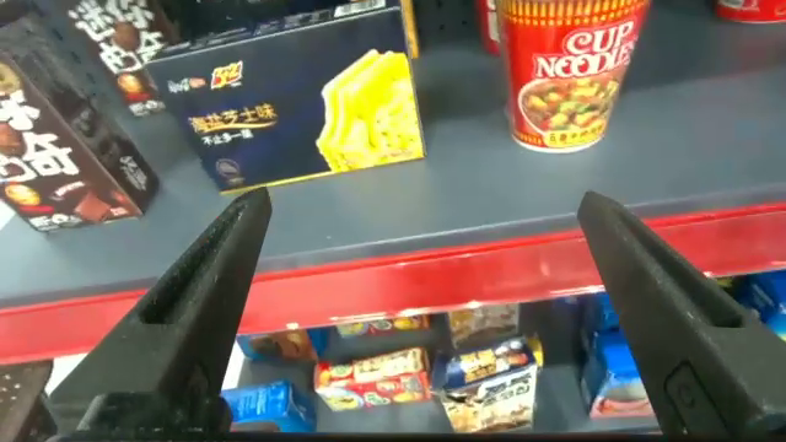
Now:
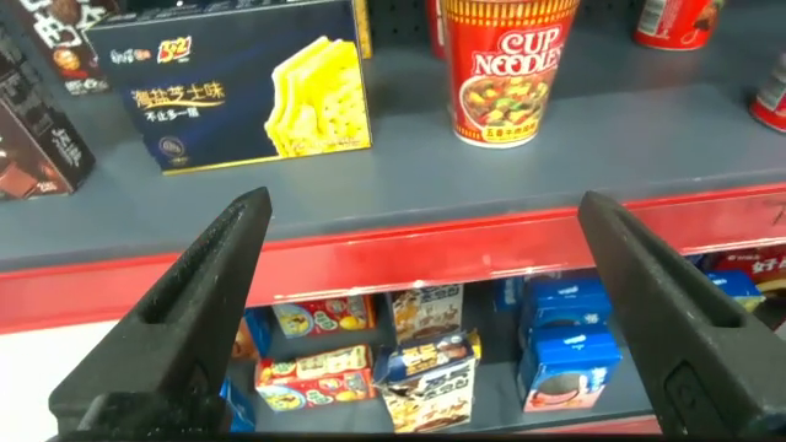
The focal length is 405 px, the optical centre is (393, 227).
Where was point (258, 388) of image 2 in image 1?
[317, 390]
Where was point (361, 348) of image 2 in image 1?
[417, 350]
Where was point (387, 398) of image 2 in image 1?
[446, 404]
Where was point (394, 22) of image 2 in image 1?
[442, 18]
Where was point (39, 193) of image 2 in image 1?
[113, 217]
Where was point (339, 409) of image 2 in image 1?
[397, 410]
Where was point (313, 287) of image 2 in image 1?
[367, 309]
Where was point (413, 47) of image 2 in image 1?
[463, 44]
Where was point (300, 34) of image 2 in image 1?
[349, 50]
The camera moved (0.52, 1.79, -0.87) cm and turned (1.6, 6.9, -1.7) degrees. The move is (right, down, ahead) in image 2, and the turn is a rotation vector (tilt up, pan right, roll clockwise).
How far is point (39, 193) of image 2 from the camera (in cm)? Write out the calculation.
Match in image 1: (113, 217)
Lens distortion: small
Corrected for the turn = (113, 217) rotated by (-1.6, -6.9, 1.7) degrees = (34, 218)
Disparity in y = 218 - 193 = 25 px
Pixels from centre = 218 - 227 = -9 px
Depth = (focal length × move down - pixels from centre × move ahead) / disparity = (405 × 1.79 - (-9) × (-0.87)) / 25 = (724.95 - 7.83) / 25 = 717.12 / 25 = 28.7 cm
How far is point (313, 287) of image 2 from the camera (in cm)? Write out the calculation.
Match in image 1: (367, 309)
Lens distortion: small
Corrected for the turn = (367, 309) rotated by (-1.6, -6.9, 1.7) degrees = (314, 321)
Disparity in y = 321 - 287 = 34 px
Pixels from centre = 321 - 227 = 94 px
Depth = (focal length × move down - pixels from centre × move ahead) / disparity = (405 × 1.79 - 94 × (-0.87)) / 34 = (724.95 - (-81.78)) / 34 = 806.73 / 34 = 23.7 cm
